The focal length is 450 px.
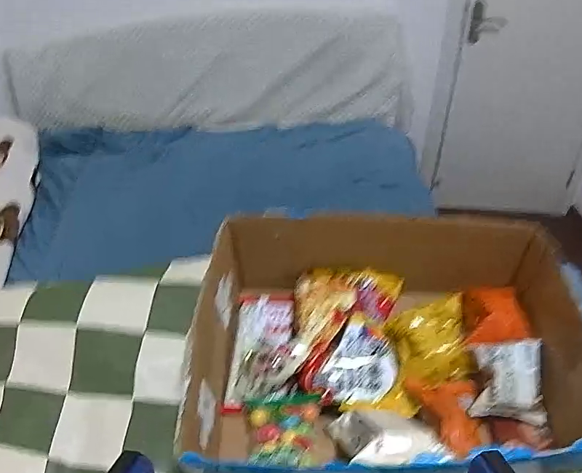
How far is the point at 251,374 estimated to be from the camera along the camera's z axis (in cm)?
39.2

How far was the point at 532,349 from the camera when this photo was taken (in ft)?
1.259

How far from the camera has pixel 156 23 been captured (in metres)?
1.497

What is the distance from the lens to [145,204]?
1284 millimetres

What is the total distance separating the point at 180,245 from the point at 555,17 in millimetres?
1757

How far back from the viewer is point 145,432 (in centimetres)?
36.9

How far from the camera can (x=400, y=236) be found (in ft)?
1.473

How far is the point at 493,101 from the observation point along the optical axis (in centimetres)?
179.0

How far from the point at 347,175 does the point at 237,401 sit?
1080mm

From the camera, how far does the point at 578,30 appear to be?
60.21 inches

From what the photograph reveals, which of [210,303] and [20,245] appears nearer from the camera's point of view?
[210,303]

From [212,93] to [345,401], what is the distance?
148.8cm

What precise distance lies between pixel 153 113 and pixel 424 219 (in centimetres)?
147.3

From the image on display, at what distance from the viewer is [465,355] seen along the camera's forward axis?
1.310 feet

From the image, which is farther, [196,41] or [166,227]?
[196,41]

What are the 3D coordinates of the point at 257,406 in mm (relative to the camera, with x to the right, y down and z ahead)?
(-31, 149, 374)

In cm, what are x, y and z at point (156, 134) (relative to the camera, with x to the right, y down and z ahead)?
(-50.4, -40.3, 161.9)

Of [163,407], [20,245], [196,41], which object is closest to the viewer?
[163,407]

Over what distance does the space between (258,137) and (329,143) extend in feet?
0.834

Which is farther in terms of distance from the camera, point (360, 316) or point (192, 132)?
point (192, 132)

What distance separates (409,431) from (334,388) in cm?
10.3

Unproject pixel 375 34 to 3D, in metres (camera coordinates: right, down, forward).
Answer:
(0.305, -0.782, 1.558)

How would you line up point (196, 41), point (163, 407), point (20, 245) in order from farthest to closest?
point (196, 41), point (20, 245), point (163, 407)
